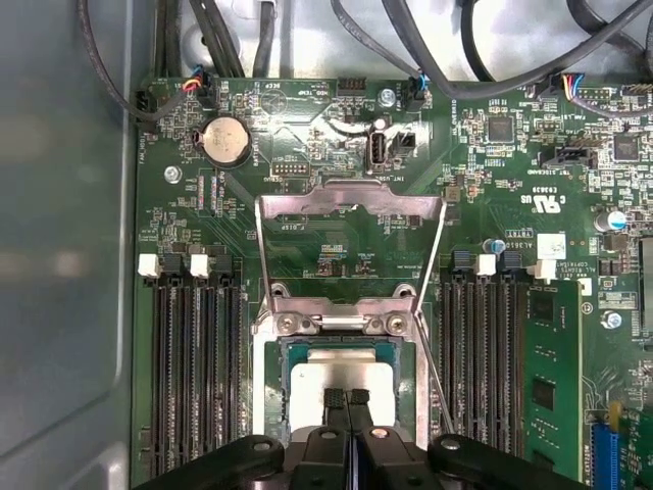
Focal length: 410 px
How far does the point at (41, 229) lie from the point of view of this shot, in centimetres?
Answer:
12.1 cm
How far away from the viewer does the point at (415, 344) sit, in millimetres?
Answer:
175 mm
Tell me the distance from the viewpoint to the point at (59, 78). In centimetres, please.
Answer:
12.8 cm
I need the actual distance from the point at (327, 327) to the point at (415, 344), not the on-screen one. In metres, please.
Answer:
0.039 m
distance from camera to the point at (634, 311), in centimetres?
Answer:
18.0 cm
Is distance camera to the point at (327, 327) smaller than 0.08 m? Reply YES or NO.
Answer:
NO
